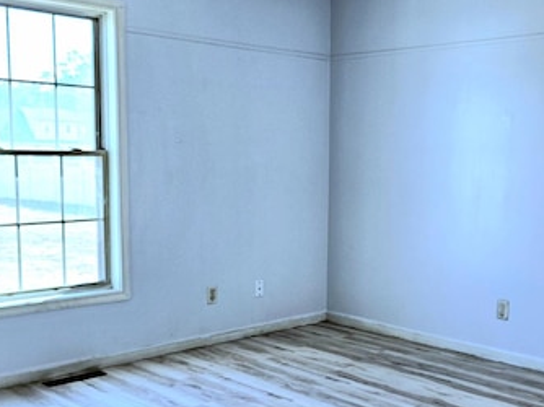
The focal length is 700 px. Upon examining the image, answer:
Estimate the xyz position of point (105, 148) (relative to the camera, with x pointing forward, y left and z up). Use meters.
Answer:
(4.56, 1.04, 0.34)

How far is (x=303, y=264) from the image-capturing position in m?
5.60

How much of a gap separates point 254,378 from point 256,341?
905mm

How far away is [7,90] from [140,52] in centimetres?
85

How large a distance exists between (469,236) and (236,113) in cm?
186

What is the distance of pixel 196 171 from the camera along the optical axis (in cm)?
491

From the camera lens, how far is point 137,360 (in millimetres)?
4676

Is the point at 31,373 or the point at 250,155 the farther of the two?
the point at 250,155

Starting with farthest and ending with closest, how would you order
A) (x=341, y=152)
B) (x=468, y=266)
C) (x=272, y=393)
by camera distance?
1. (x=341, y=152)
2. (x=468, y=266)
3. (x=272, y=393)

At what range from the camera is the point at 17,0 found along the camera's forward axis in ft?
13.7

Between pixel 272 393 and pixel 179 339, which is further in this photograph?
pixel 179 339

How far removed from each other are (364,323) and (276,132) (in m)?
1.63

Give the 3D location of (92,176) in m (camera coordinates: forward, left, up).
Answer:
(4.55, 1.12, 0.16)

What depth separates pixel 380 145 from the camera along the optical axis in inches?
207

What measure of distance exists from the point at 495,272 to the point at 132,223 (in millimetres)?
2387

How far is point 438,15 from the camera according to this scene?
4814mm

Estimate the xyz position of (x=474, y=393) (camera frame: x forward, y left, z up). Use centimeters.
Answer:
(389, -116, -109)

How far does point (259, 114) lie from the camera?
5.24 meters

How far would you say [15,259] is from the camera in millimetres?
4262

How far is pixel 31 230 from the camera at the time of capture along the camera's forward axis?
14.1 ft

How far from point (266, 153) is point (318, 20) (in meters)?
1.17

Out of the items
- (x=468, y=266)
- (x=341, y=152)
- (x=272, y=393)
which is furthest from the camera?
(x=341, y=152)
